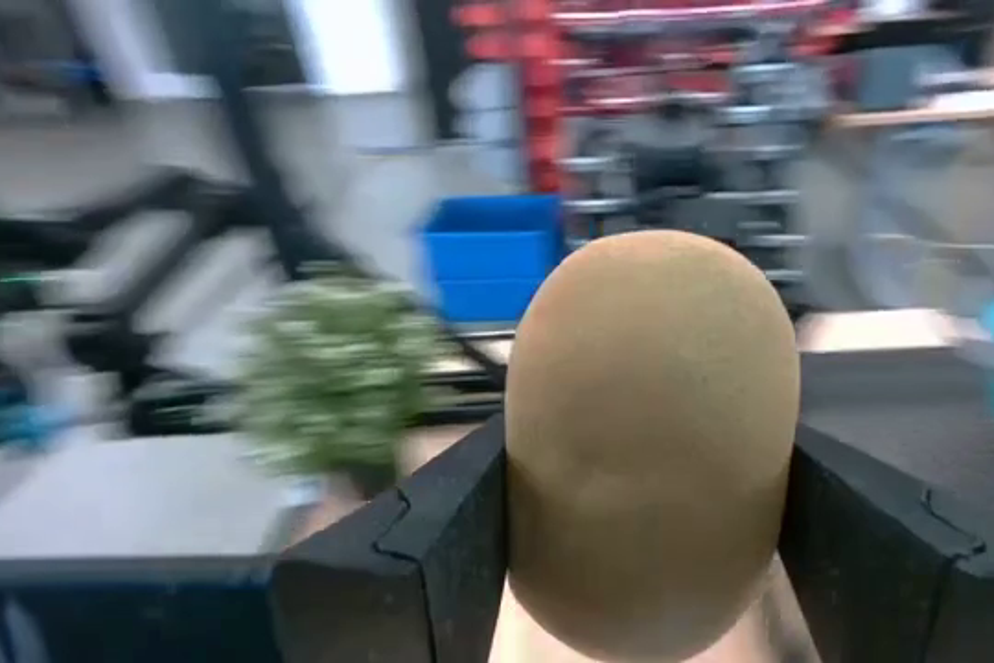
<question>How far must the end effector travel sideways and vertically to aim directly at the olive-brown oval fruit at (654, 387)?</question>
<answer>right by 0.000 m, up by 0.020 m</answer>
